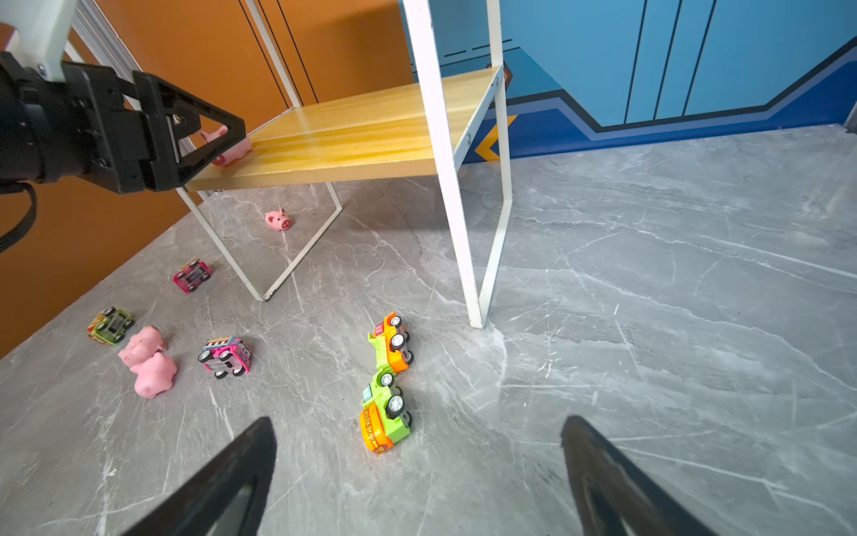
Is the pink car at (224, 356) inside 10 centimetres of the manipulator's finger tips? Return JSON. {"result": false}
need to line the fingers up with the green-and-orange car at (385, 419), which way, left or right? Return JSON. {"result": "left"}
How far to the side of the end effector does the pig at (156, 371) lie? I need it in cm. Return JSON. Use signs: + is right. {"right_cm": -27.6}
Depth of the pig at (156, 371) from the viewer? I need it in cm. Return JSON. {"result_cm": 32.1}
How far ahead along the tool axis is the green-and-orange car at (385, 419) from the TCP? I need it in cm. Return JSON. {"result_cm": 8.6}
